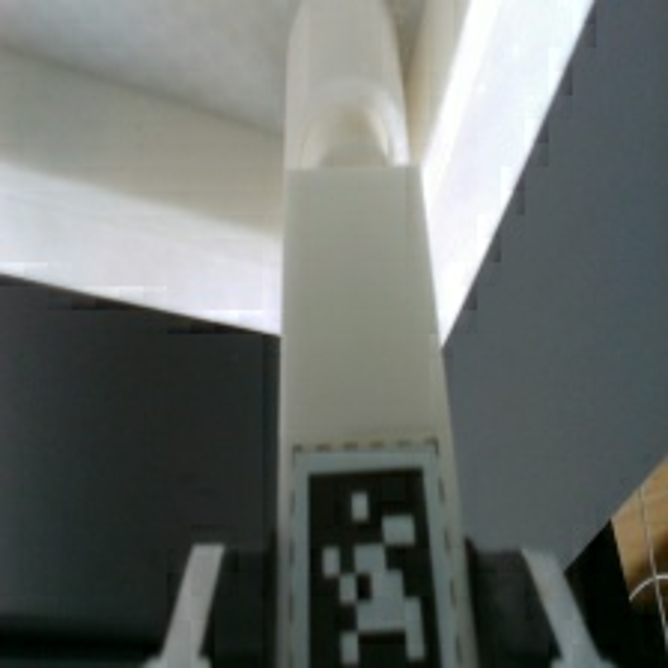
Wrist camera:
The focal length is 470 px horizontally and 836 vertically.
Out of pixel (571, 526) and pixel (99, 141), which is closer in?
It looks like pixel (99, 141) is nearer.

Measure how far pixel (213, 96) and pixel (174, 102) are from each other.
That's roughly 1.2 cm.

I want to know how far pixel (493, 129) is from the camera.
Its depth is about 12.0 cm.

